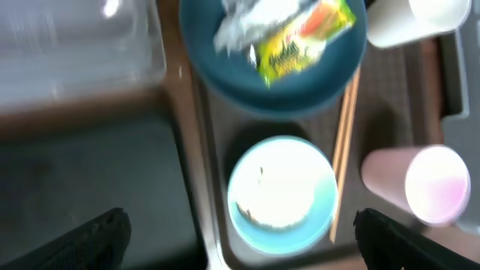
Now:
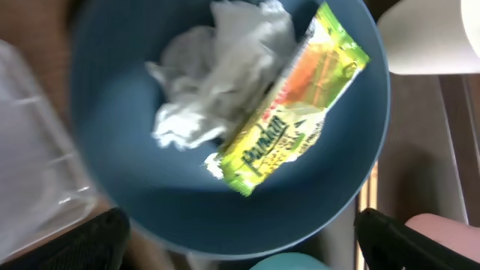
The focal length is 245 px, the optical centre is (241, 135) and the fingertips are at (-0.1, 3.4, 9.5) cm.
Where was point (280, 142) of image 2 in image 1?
[293, 57]
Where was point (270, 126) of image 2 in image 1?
[289, 47]
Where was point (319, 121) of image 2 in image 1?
[320, 49]
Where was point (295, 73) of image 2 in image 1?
[309, 18]
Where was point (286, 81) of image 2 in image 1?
[304, 20]
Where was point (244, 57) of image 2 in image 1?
out of view
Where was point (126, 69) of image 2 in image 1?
out of view
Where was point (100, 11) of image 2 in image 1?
out of view
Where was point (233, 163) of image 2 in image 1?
[263, 62]
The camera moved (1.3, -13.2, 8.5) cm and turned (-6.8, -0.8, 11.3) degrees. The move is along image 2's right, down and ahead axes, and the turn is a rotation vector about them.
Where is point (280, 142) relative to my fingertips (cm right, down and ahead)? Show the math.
In image 1: (293, 57)
Lens distortion: small
With the camera's turn undone = (293, 57) rotated by (6.8, 0.8, -11.3) degrees = (279, 14)
Shift in y = 14 - 142 = -128 px
Pixels from centre = 14 - 135 = -121 px
Depth = (focal length * move down - pixels from centre * move ahead) / shift = (245 * (-13.2) - (-121) * 8.5) / (-128) = (-3234 - (-1028.5)) / (-128) = -2205.5 / (-128) = 17.2 cm
Right of the camera = (x - centre x) * depth / focal length = (280 - 241) * 17.2 / 245 = 2.7 cm
Down from the camera = (y - centre y) * depth / focal length = (142 - 135) * 17.2 / 245 = 0.5 cm
Offset = (right, down, depth) - fingertips = (2.7, 0.5, 17.2) - (-0.1, 3.4, 9.5) = (2.8, -2.9, 7.7) cm
Between the fingers? no
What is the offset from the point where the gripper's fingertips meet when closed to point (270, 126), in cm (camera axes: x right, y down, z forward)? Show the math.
In image 1: (289, 47)
Lens distortion: small
With the camera's turn undone = (289, 47) rotated by (6.8, 0.8, -11.3) degrees = (273, 4)
Shift in y = 4 - 126 = -122 px
Pixels from centre = 4 - 135 = -131 px
Depth = (focal length * move down - pixels from centre * move ahead) / shift = (245 * (-13.2) - (-131) * 8.5) / (-122) = (-3234 - (-1113.5)) / (-122) = -2120.5 / (-122) = 17.4 cm
Right of the camera = (x - centre x) * depth / focal length = (270 - 241) * 17.4 / 245 = 2.1 cm
Down from the camera = (y - centre y) * depth / focal length = (126 - 135) * 17.4 / 245 = -0.6 cm
Offset = (right, down, depth) - fingertips = (2.1, -0.6, 17.4) - (-0.1, 3.4, 9.5) = (2.2, -4.0, 7.9) cm
Between the fingers? no
